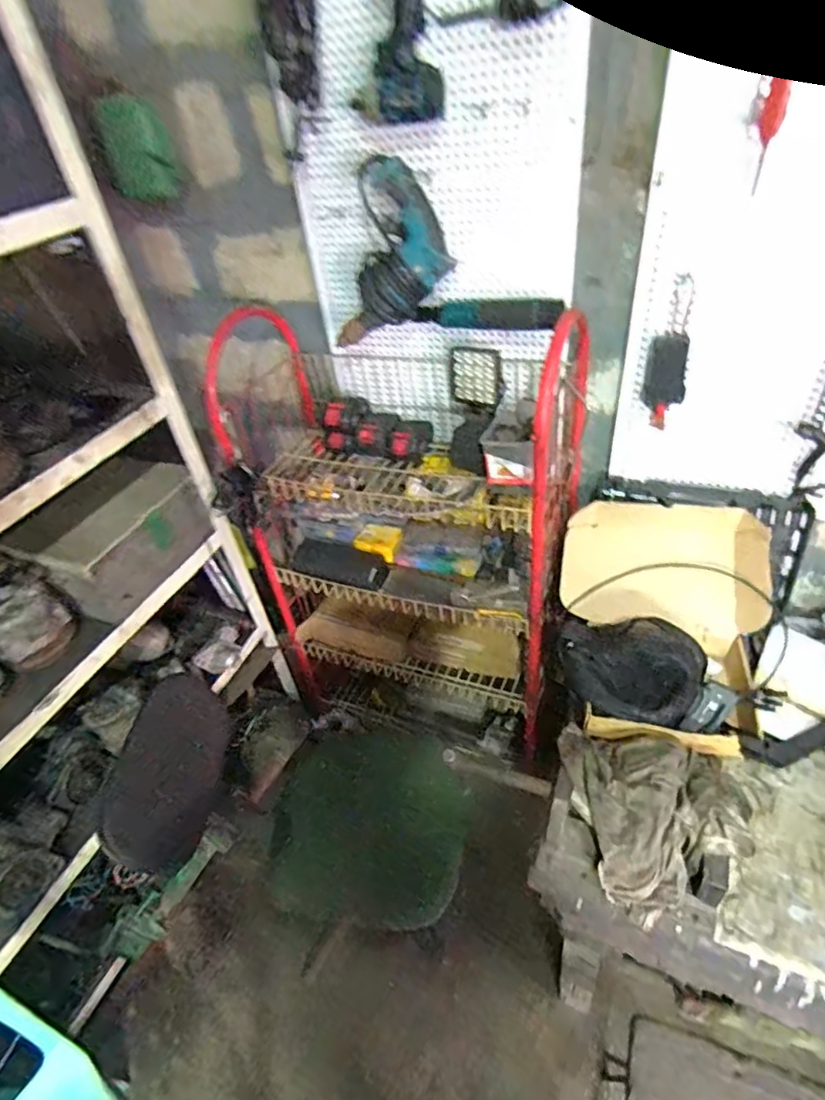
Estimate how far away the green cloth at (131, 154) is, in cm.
105.5
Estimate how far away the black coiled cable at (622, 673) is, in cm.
101.4
